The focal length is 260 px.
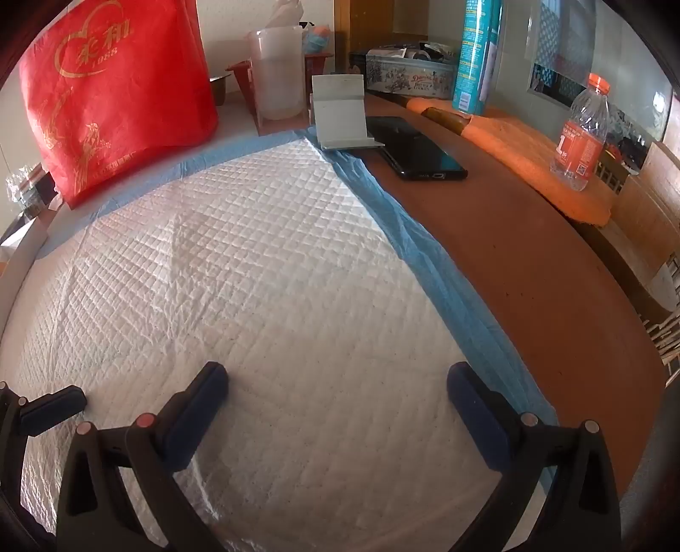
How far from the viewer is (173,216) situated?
0.599ft

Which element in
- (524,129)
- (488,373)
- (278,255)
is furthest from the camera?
(524,129)

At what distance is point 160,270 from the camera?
0.486 feet

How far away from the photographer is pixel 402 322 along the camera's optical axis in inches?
4.92

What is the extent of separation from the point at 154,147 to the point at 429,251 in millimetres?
334

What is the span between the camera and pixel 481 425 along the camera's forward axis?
0.072 meters

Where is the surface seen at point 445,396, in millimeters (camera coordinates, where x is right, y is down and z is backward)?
(48, 49, -103)

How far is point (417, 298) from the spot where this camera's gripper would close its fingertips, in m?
0.051

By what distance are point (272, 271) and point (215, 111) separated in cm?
32.4

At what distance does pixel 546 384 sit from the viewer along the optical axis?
10.0 cm

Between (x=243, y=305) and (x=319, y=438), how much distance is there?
7.7 cm

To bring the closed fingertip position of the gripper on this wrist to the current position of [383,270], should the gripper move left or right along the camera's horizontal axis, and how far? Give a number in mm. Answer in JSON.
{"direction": "right", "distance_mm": 24}

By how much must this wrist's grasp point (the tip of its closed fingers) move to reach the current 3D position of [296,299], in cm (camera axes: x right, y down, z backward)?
(-2.3, -3.0, -0.5)

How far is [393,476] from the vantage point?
8.4 cm

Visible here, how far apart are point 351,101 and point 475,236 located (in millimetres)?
194

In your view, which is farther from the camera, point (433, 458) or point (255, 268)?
point (255, 268)

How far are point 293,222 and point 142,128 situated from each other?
25.5cm

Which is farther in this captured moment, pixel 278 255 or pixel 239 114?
pixel 239 114

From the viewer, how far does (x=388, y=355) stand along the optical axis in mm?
116

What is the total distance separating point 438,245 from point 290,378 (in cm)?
11.4

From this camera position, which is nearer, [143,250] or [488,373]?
[488,373]

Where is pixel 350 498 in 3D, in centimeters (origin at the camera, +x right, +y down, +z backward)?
(0.5, 8.4, -7.8)

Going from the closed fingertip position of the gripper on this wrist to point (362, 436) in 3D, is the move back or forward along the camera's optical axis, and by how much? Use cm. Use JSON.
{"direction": "back", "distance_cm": 3.5}

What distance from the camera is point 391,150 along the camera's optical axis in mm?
223

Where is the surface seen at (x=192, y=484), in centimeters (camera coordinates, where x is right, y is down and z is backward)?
(-6.3, 8.6, -7.7)

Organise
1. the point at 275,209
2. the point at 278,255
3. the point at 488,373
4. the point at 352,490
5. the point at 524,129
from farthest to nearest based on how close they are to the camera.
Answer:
the point at 524,129, the point at 275,209, the point at 278,255, the point at 488,373, the point at 352,490

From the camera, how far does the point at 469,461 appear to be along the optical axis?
8.4 centimetres
